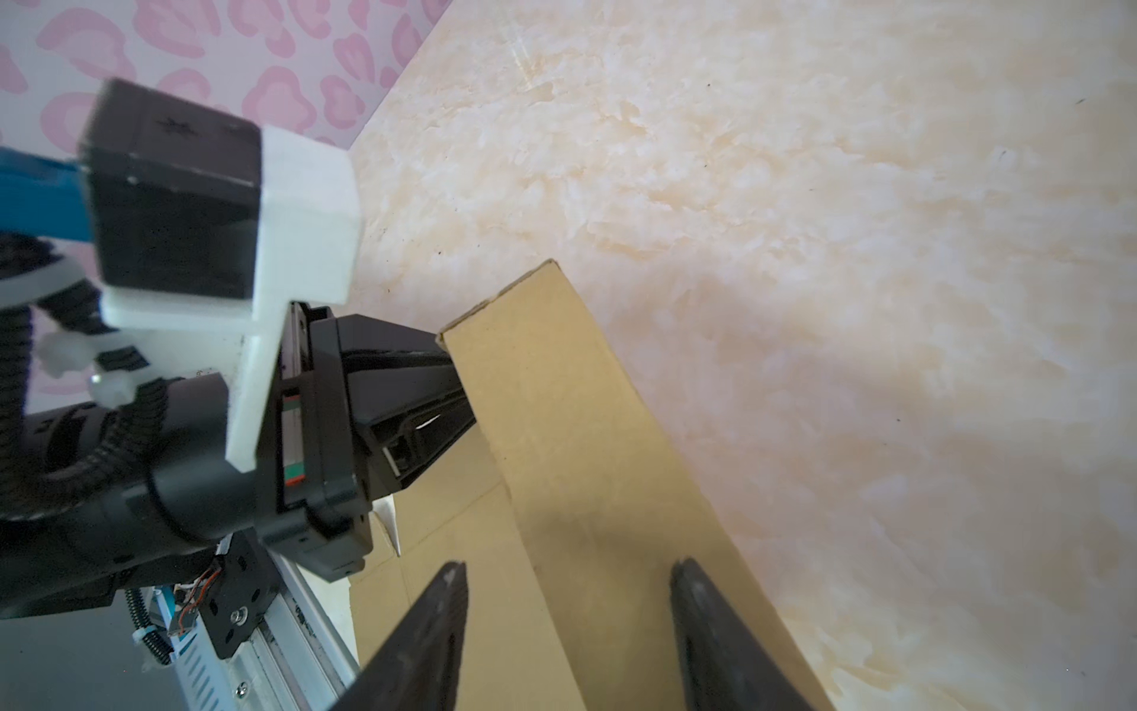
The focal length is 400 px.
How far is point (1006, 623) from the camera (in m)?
0.178
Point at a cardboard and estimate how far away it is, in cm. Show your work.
Location: (613, 512)
Endpoints: (536, 580), (693, 482)
Apparent size = sqrt((693 - 536)^2 + (580 - 482)^2) = 185 px
Physical size: about 5.0 cm
Depth = focal length * physical size / apparent size = 400 * 5.0 / 185 = 10.8 cm
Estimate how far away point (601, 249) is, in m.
0.329
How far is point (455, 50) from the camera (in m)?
0.519
